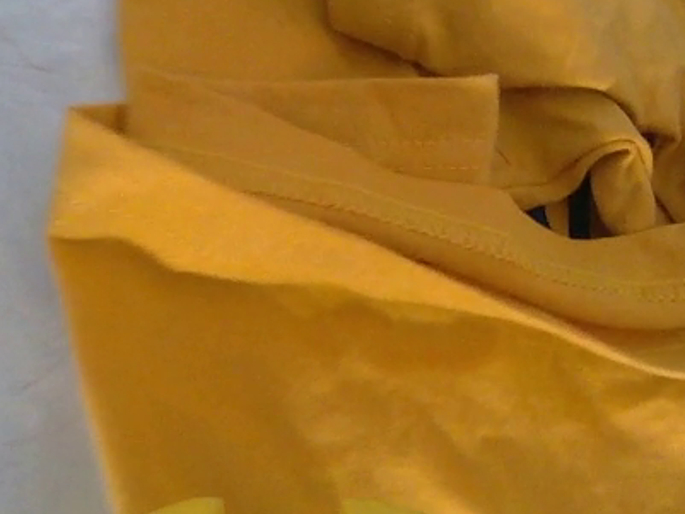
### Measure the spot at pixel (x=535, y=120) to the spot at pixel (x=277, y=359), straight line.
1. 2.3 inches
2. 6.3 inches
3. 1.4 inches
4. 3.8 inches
4

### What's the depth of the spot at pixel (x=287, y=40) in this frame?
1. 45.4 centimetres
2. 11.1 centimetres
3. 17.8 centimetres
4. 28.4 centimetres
3

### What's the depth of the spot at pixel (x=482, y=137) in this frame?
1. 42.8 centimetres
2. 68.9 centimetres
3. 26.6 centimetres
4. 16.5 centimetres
4

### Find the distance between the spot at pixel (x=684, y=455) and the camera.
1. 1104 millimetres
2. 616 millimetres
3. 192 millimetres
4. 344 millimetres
3

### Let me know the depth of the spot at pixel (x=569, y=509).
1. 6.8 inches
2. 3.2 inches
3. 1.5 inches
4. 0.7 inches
1

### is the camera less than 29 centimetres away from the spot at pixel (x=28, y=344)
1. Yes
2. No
1

